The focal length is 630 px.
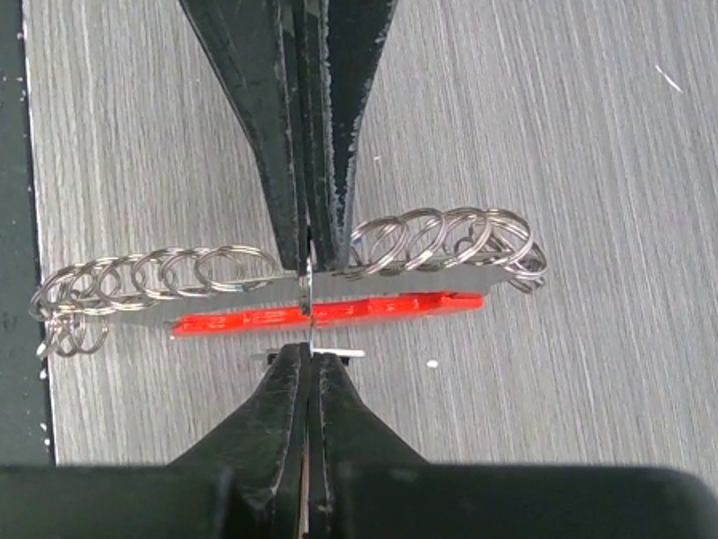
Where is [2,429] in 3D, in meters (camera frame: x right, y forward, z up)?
(-0.161, 0.270, -0.072)

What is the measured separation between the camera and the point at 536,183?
36.7 cm

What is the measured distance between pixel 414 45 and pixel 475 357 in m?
0.177

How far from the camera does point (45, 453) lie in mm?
273

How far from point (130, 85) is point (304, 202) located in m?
0.223

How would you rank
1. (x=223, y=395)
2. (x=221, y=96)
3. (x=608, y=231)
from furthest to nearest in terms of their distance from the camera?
(x=608, y=231) → (x=221, y=96) → (x=223, y=395)

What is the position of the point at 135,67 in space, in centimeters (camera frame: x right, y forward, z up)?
(-11.3, 31.2, 10.2)

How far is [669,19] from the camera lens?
41.3 centimetres

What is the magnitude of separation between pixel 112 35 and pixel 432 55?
173 millimetres

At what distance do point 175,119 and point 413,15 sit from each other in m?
0.149

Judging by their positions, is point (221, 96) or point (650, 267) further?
point (650, 267)

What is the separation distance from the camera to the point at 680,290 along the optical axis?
38.4cm

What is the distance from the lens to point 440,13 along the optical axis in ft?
1.203

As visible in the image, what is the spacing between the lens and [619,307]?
1.213 feet

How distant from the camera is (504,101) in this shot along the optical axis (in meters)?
0.370

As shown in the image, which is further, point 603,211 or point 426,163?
point 603,211

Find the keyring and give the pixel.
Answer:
(207, 279)

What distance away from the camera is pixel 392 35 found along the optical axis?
0.356 metres
